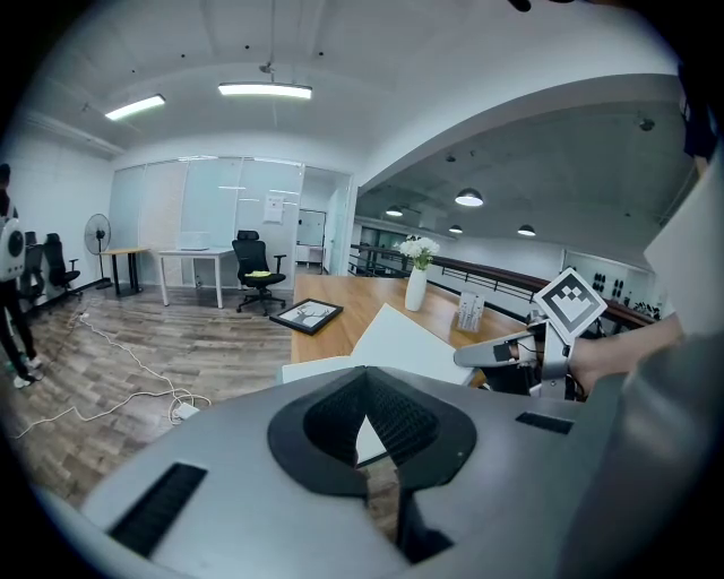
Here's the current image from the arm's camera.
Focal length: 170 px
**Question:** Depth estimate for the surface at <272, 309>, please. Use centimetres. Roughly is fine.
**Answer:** about 217cm

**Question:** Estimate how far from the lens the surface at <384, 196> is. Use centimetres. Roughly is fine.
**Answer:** about 493cm

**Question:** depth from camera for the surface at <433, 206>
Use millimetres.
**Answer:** about 4918mm

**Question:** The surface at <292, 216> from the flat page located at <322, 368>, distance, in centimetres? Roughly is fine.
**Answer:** about 314cm

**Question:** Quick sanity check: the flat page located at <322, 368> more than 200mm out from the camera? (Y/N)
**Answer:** Y

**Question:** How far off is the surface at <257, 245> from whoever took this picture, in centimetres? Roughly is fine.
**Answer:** about 236cm

